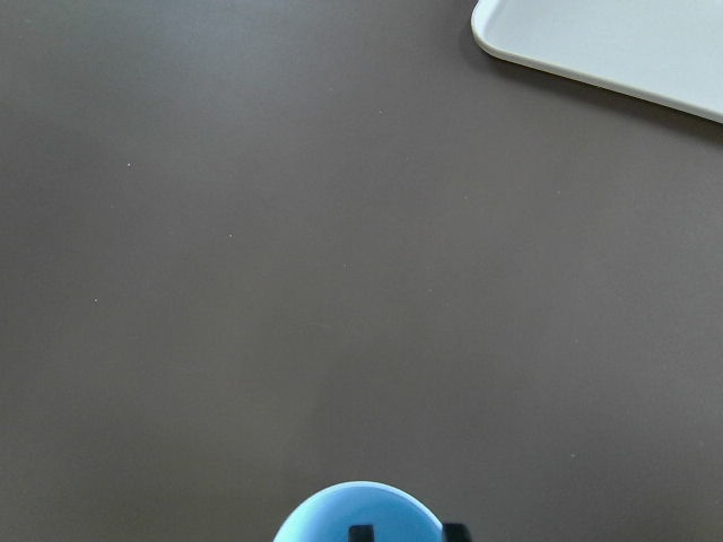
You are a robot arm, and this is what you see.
The camera sees the spot at [193, 429] at a depth of 30.8 centimeters.
As for the spot at [356, 285] and the spot at [33, 207], the farther away is the spot at [33, 207].
Taking depth into account, the spot at [356, 285] and the spot at [384, 436] are 9.3 centimeters apart.
The spot at [211, 166] appears at a camera distance of 38.2 centimeters.
In this image, the depth of the spot at [330, 93] is roughly 39.1 centimeters.
The distance from the camera to the spot at [417, 124] is 36.8 centimeters.
